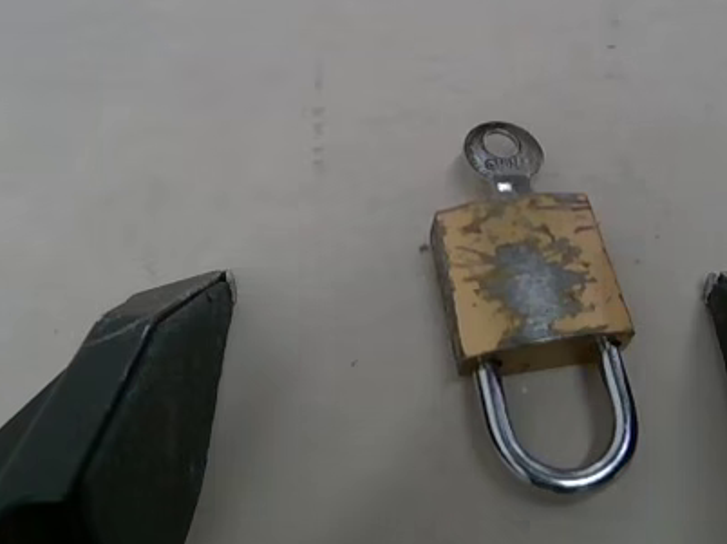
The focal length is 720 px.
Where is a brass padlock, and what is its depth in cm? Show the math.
Pixel: (532, 297)
Edge pixels: (453, 334), (615, 280)
Apparent size = sqrt((615 - 453)^2 + (334 - 280)^2) = 171 px
Physical size ≈ 2.3 cm
Depth = focal length * physical size / apparent size = 720 * 2.3 / 171 = 9.7 cm
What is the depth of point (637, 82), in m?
0.12
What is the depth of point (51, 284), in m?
0.10
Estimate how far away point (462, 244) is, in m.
0.10
